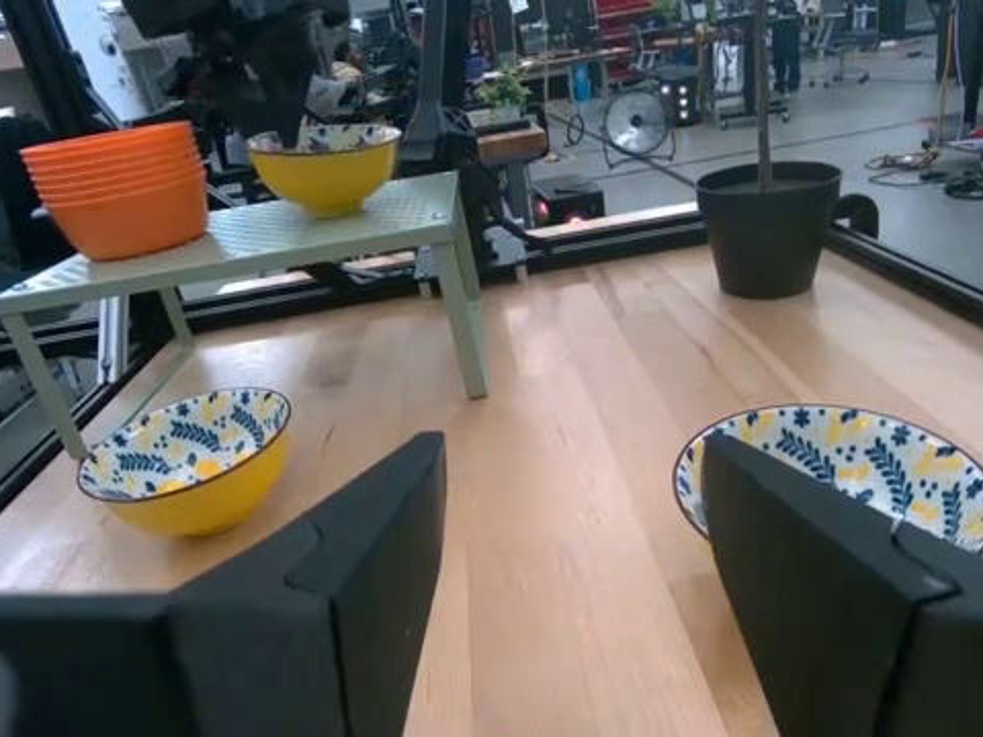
[request] To grasp the black pot, what opening width is needed?
[reply] Best guess: 10.8 cm.
[request] If you measured straight from the black pot located at column 768, row 226 to the bowl located at column 181, row 441 with a ruler, what would you get?
[reply] Close to 52.8 cm.
